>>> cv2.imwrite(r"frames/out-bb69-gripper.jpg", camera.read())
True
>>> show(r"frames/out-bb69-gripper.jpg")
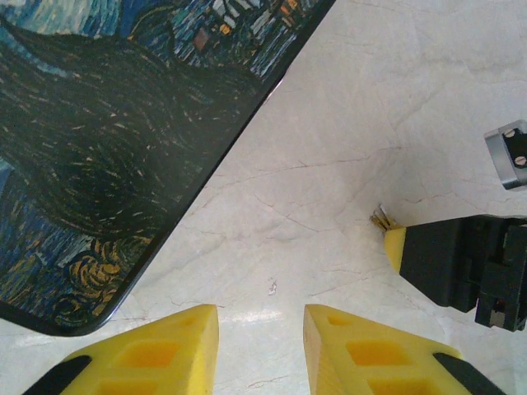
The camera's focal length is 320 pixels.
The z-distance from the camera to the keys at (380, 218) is 10.7 inches.
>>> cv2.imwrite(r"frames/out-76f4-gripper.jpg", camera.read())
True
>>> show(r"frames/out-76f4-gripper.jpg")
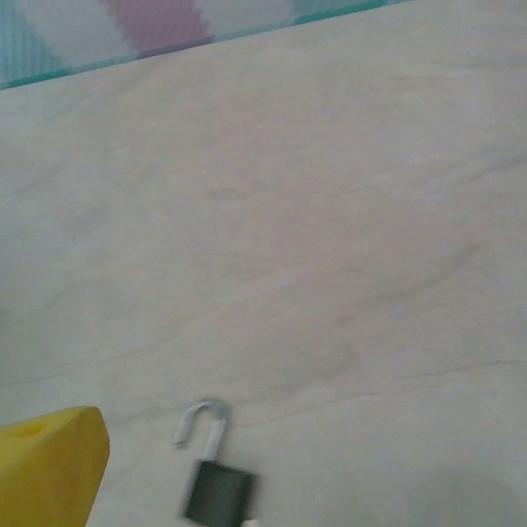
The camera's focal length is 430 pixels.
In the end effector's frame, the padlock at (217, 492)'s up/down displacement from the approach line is 5.0 inches down.
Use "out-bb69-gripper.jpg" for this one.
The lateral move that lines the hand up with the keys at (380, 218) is 4.0 inches to the right.
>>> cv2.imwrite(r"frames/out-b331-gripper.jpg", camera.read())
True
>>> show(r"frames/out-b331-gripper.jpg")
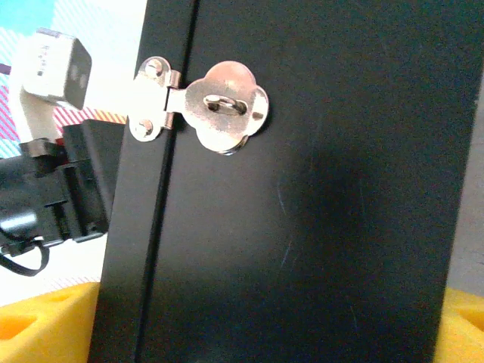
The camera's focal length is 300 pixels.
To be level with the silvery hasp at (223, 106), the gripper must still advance 0.7 inches.
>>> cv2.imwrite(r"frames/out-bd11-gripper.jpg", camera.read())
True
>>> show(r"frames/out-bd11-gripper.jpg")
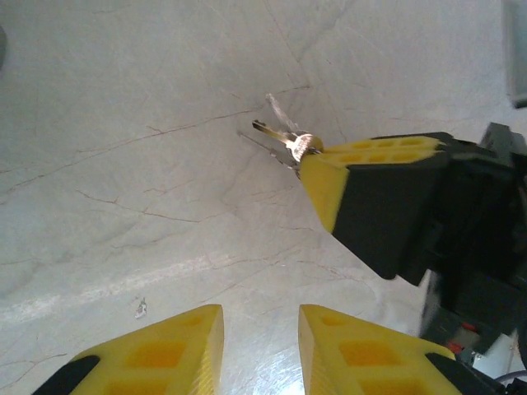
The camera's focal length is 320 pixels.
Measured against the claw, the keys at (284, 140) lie right.
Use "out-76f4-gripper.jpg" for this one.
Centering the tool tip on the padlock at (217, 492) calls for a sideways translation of 2.0 inches to the left.
